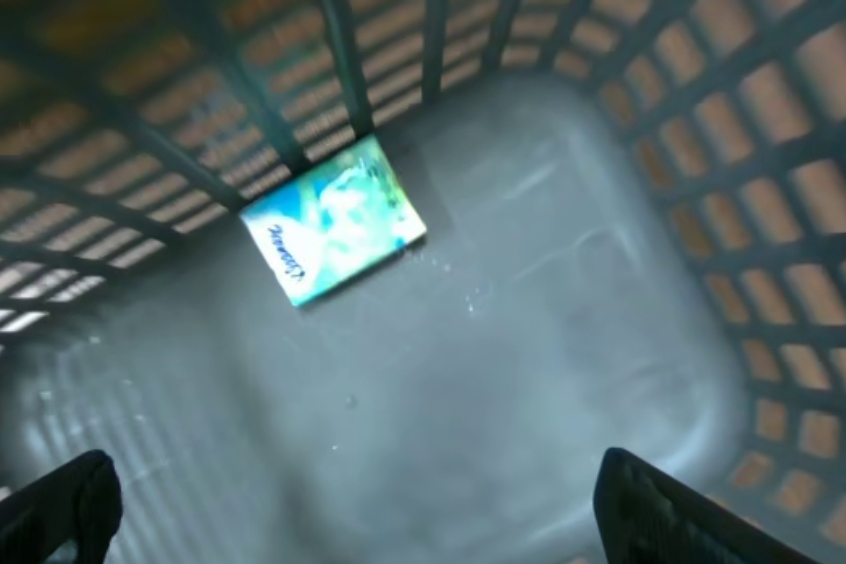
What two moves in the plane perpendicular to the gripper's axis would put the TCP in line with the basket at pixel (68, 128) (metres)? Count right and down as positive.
(-0.080, -0.049)

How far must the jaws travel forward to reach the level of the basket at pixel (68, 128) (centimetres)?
8.0

